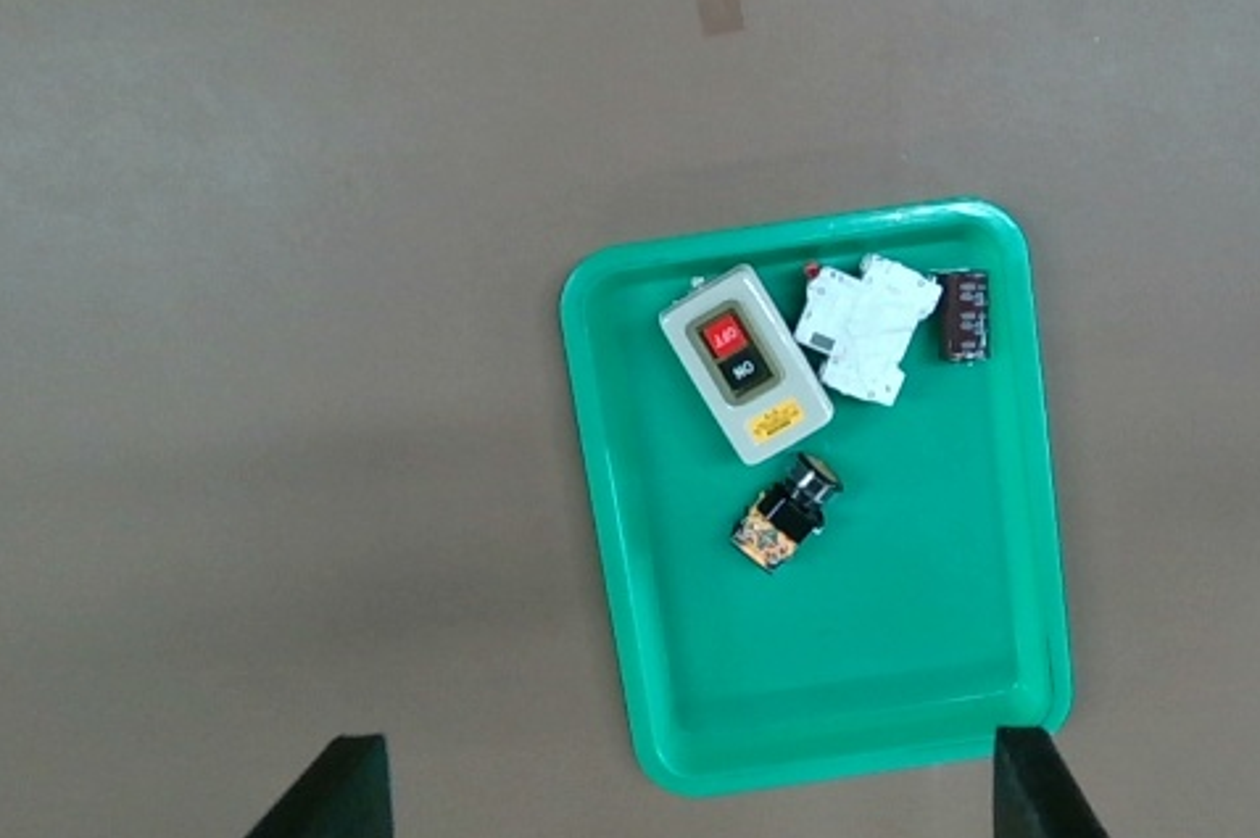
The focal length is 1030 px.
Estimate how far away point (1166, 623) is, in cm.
63.1
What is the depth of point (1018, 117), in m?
0.58
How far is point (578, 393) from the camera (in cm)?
58.0
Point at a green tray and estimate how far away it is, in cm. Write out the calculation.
Pixel: (908, 636)
Edges: (785, 222), (863, 772)
Span in the image = √((863 − 785)² + (772 − 222)²) = 556 px
Real span ≈ 33.1 cm
Distance from the camera = focal length × real span / span in the image = 1030 × 33.1 / 556 = 61.3 cm
